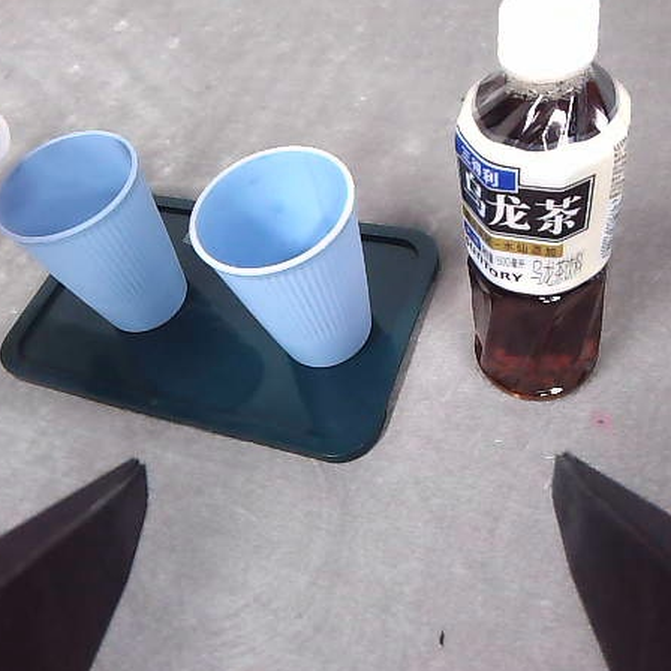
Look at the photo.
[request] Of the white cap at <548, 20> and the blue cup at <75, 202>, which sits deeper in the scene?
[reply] blue cup
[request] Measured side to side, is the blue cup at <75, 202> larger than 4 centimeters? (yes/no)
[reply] Yes
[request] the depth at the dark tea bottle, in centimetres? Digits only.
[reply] 22.2
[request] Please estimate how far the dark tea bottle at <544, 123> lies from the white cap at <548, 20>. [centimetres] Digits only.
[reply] 3.1
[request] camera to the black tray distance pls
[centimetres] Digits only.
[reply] 41.1
